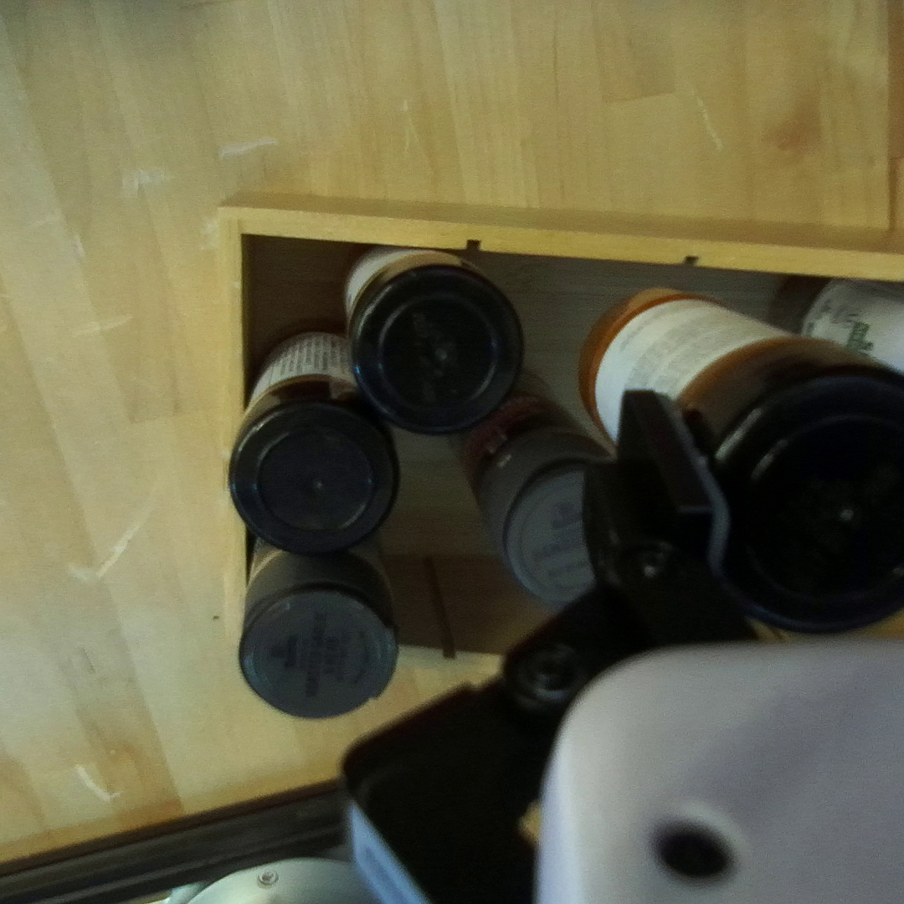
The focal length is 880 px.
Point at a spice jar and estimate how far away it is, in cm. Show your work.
Pixel: (317, 654)
Opposite edges: (243, 629), (393, 631)
Size in pixels = √((393 − 243)² + (631 − 629)²) = 150 px
Real size ≈ 4.0 cm
Depth = focal length × real size / size in pixels = 880 × 4.0 / 150 = 23.5 cm
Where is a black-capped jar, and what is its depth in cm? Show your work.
Pixel: (434, 327)
Opposite edges: (350, 340), (521, 340)
Size in pixels = 521 − 350 = 171 px
Real size ≈ 4.4 cm
Depth = focal length × real size / size in pixels = 880 × 4.4 / 171 = 22.6 cm
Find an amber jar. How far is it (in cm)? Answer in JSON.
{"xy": [836, 447], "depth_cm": 13.9}
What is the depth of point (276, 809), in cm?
39.2
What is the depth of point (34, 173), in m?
0.304
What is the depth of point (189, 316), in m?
0.327
